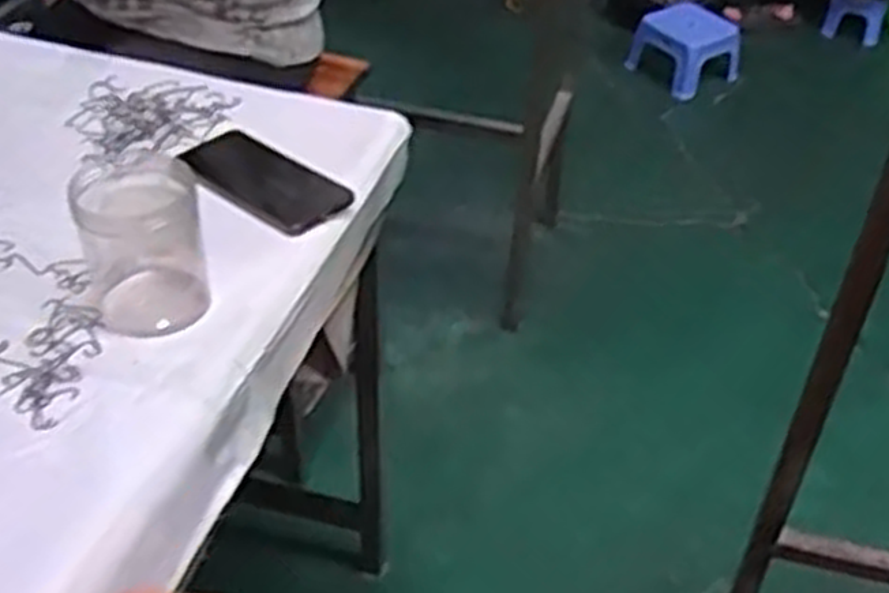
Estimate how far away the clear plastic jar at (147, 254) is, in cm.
79.6
